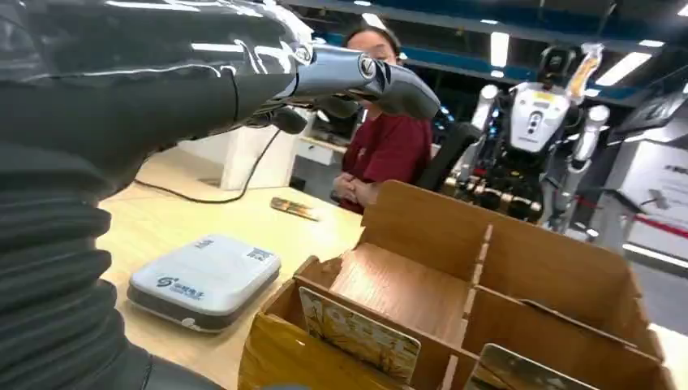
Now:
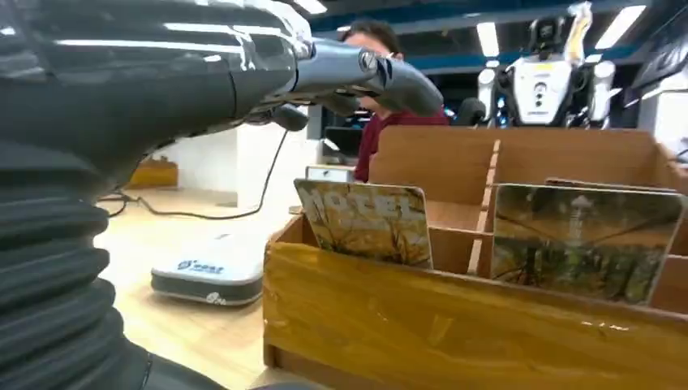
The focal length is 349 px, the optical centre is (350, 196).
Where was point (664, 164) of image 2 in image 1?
[630, 297]
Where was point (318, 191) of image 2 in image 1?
[321, 303]
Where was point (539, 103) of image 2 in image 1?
[531, 131]
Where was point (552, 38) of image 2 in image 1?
[559, 70]
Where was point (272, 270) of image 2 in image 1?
[256, 340]
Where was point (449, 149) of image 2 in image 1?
[443, 219]
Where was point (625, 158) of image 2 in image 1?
[599, 274]
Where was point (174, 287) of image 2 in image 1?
[151, 303]
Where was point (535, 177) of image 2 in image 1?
[514, 269]
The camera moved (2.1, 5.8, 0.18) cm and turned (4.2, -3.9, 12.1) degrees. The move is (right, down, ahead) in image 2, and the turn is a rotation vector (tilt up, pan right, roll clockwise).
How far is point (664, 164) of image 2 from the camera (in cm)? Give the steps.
Same point in image 1: (630, 297)
Lens distortion: small
Corrected for the turn = (630, 297) rotated by (-4.2, 3.9, -12.1) degrees = (697, 263)
Disparity in y = 263 - 164 = 99 px
Pixels from centre = 263 - 196 = 67 px
Depth = (focal length · move down - pixels from centre · move ahead) / disparity = (349 · 5.8 - 67 · 0.18) / 99 = (2024.2 - 12.06) / 99 = 2012.14 / 99 = 20.3 cm
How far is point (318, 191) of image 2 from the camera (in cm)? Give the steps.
Same point in image 1: (321, 303)
Lens distortion: small
Corrected for the turn = (321, 303) rotated by (-4.2, 3.9, -12.1) degrees = (371, 333)
Disparity in y = 333 - 191 = 142 px
Pixels from centre = 333 - 196 = 137 px
Depth = (focal length · move down - pixels from centre · move ahead) / disparity = (349 · 5.8 - 137 · 0.18) / 142 = (2024.2 - 24.66) / 142 = 1999.54 / 142 = 14.1 cm
